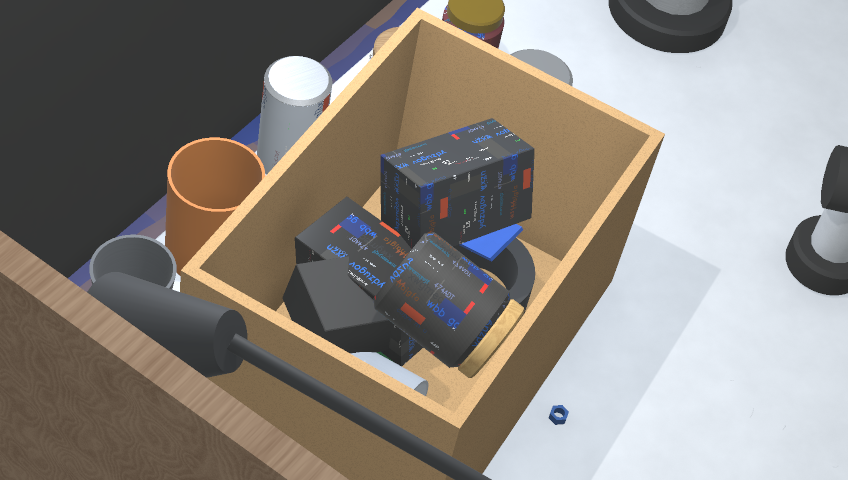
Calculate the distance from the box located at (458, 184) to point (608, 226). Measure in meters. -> 0.14 m.
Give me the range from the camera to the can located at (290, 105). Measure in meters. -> 1.69 m.
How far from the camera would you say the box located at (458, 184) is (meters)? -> 1.52 m.
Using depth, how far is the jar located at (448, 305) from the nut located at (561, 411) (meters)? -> 0.26 m.
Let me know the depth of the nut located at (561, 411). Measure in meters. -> 1.65 m.
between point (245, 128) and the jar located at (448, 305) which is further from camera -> Point (245, 128).
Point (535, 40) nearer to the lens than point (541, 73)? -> No.
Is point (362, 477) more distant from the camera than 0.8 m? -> Yes.
